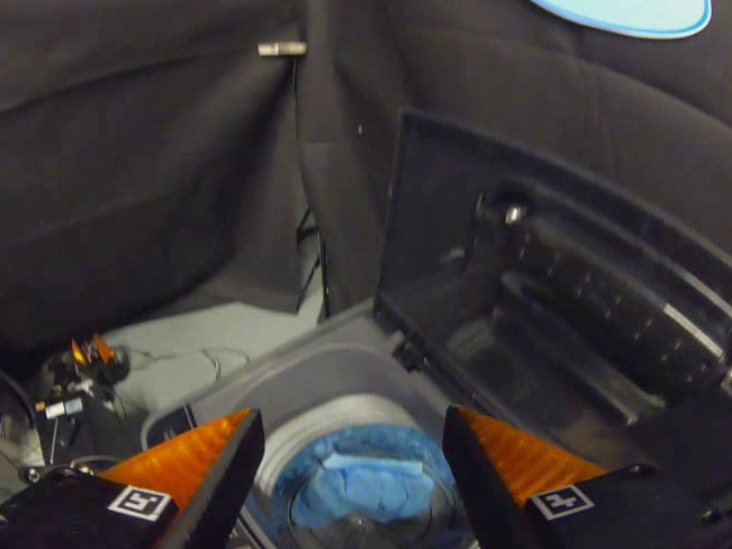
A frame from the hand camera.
(1) Any idea how far point <83, 208> is from point <468, 62>? In m, please.
Solution: Around 0.873 metres, point to point.
(2) Checking: how far is the top-loading washing machine at <305, 379> from my camera right now? In m, please.
Solution: Roughly 0.345 metres from the viewpoint.
(3) Distance between point <601, 100> and point <523, 444> please
In m, please.
Solution: Straight line: 0.484 metres.
(4) Next: depth of point <233, 63> minus depth of point <523, 444>. In m, please.
Solution: About 0.528 metres.
(5) I'm trying to tell which is farther from the camera, point <469, 122> or point <601, 100>.
Solution: Point <469, 122> is deeper.
(6) Point <288, 68> — depth? In m, please.
Solution: 0.706 metres from the camera.
(7) 0.3 metres — is point <83, 208> closer than that to the camera?
Solution: no
